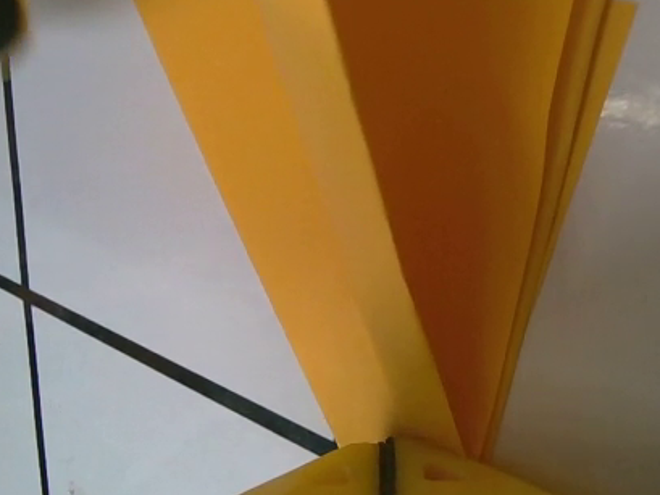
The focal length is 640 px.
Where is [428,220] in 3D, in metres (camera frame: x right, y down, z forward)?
(0.013, -0.004, 0.081)

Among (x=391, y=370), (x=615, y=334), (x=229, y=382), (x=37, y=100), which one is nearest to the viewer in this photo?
(x=615, y=334)

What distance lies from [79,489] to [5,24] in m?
0.130

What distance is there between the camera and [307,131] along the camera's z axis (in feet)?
0.301

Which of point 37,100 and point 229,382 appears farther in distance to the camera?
point 37,100

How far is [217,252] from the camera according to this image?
0.112 m

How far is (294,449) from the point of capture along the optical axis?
0.109 meters

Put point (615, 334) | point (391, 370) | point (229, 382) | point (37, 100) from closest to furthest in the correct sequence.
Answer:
point (615, 334)
point (391, 370)
point (229, 382)
point (37, 100)

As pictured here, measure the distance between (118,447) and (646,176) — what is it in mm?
127

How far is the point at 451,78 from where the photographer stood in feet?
0.245

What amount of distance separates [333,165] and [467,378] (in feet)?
0.112

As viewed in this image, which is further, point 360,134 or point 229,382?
point 229,382

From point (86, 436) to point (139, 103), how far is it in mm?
85

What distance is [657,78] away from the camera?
6.2 centimetres

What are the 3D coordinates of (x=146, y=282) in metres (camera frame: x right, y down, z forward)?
(-0.036, 0.007, 0.128)

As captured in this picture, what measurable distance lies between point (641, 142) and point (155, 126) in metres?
0.083

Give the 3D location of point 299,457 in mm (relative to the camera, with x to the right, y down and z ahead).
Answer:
(-5, 35, 109)

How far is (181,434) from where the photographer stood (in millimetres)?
130

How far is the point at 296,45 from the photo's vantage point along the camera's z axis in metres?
0.090

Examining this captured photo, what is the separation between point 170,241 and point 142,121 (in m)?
0.022

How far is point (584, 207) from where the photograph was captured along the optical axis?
6.9 centimetres

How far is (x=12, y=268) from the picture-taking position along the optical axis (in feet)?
0.538
